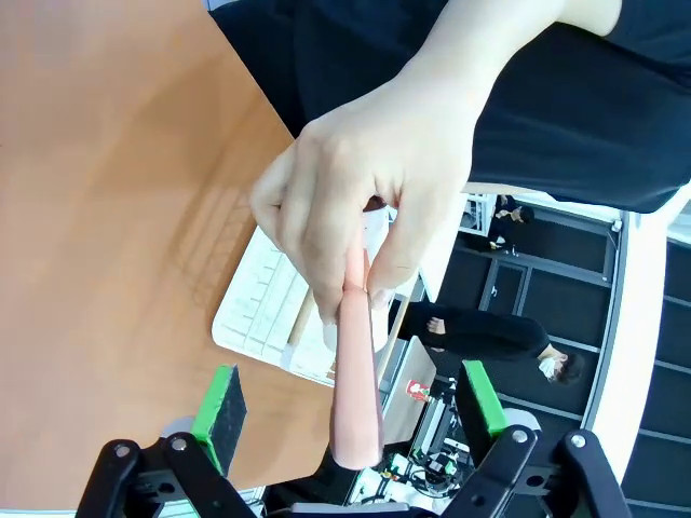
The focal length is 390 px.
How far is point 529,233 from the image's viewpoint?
4.821 metres

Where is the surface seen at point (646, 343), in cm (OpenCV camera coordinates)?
(373.2, 97.1, 376.3)

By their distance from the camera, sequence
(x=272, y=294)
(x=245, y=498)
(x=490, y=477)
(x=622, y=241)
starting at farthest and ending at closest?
1. (x=622, y=241)
2. (x=245, y=498)
3. (x=272, y=294)
4. (x=490, y=477)

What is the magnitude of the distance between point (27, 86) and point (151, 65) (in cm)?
13.6

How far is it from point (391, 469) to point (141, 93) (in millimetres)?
2418

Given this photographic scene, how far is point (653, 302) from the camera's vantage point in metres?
3.851

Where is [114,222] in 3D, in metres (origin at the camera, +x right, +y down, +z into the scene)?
(-0.228, -0.042, 0.341)

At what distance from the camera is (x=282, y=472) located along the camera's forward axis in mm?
798

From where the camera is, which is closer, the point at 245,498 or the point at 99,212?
the point at 99,212

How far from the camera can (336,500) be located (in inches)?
65.92

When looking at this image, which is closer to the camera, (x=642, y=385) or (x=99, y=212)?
(x=99, y=212)

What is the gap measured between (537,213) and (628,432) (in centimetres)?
314.7

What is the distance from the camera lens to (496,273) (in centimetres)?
478.1

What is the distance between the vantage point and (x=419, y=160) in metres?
0.206

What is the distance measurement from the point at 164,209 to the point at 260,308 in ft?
0.577

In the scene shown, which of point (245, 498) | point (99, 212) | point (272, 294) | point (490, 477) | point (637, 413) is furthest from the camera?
point (637, 413)

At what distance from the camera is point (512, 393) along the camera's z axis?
13.865 ft

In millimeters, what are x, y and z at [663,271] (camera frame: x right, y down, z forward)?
(4166, 80, 3913)

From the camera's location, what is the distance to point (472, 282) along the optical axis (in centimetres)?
484.5

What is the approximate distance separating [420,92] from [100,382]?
40.9 centimetres

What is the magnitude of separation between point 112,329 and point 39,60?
0.277m

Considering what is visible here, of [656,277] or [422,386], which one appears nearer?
[422,386]

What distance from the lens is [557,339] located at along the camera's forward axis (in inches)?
169.64
